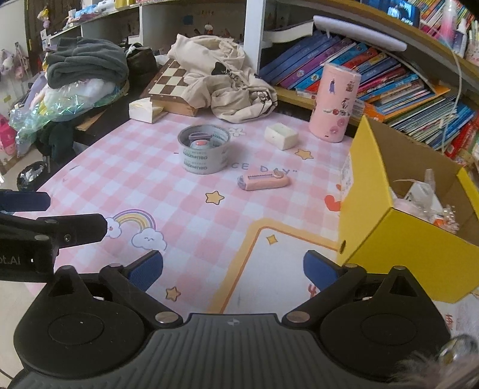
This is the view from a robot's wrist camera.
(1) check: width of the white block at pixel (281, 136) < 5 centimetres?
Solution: no
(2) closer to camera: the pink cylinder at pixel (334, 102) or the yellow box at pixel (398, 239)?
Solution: the yellow box
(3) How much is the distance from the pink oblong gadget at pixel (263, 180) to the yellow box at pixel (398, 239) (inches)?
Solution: 7.8 inches
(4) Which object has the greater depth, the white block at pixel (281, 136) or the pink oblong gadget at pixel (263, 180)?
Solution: the white block
